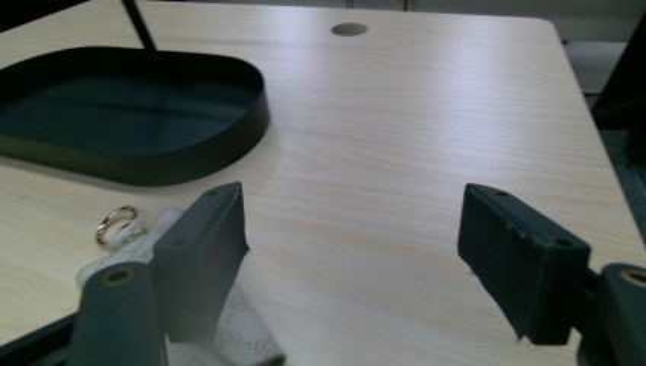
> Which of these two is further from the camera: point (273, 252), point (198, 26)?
Point (198, 26) is further.
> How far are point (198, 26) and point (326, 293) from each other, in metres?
Somewhere around 0.455m.
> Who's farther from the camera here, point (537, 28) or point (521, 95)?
The more distant is point (537, 28).
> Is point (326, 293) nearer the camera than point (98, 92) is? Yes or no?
yes
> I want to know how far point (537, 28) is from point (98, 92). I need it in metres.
About 0.511m.
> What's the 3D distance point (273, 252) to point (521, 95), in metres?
0.263m or so.
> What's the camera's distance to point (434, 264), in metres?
Its depth is about 0.183m.
